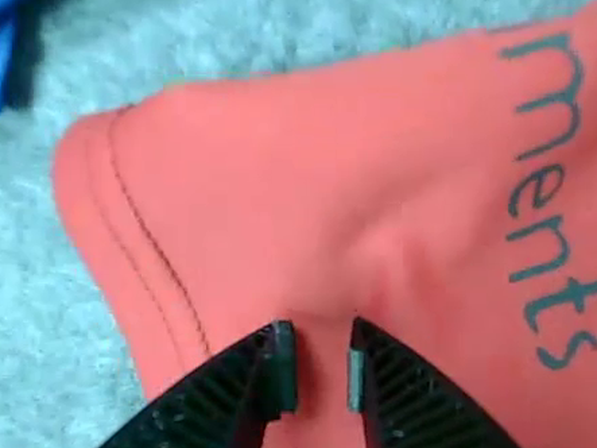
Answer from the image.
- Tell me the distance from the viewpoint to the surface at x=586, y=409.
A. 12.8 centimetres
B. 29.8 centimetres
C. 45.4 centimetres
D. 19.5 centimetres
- A
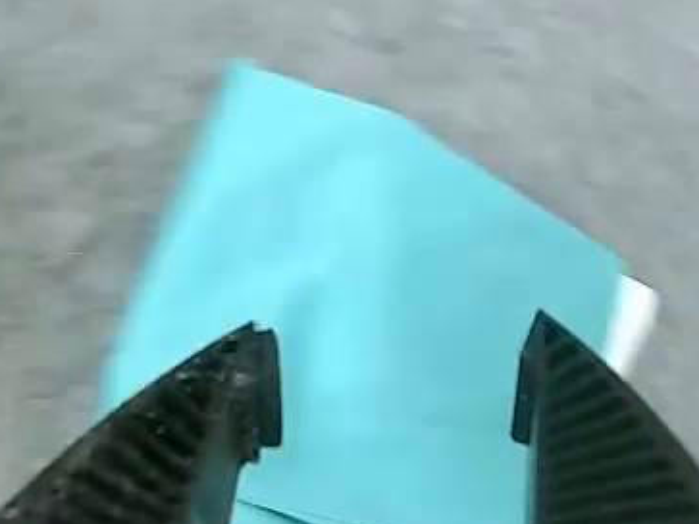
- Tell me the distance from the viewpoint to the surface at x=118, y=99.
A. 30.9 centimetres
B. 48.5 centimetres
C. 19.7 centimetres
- A
